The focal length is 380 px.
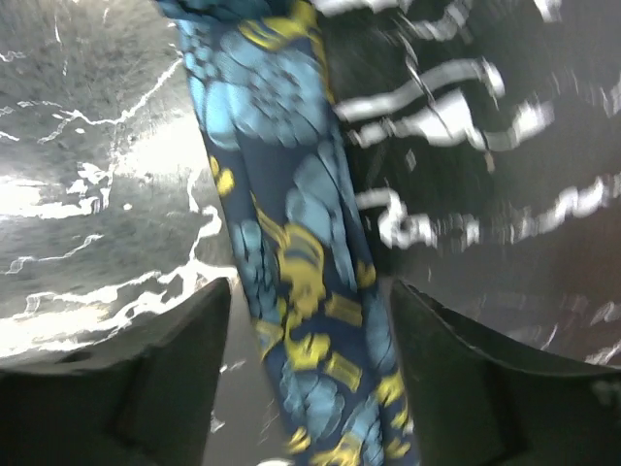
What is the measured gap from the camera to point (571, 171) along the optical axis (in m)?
0.141

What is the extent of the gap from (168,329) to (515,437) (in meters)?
0.078

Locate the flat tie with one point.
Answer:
(301, 243)

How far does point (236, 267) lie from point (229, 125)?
6.0 centimetres

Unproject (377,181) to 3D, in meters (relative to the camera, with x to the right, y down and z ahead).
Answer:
(0.024, -0.021, 0.144)

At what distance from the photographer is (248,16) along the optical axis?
0.116 meters

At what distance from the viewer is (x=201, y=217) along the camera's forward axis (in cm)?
15.1

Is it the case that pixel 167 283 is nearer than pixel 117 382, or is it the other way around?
pixel 117 382

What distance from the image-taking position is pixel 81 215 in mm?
152

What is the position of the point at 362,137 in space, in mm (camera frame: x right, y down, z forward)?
(17, -36, 138)

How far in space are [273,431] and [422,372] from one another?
0.117 meters

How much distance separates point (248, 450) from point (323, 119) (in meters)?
0.173

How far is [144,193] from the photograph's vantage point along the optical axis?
148 mm

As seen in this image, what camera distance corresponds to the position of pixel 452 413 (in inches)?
3.37

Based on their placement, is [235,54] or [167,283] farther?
[167,283]

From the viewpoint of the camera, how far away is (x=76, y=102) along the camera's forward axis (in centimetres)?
13.6

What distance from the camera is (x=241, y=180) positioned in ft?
0.435

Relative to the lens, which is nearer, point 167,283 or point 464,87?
point 464,87
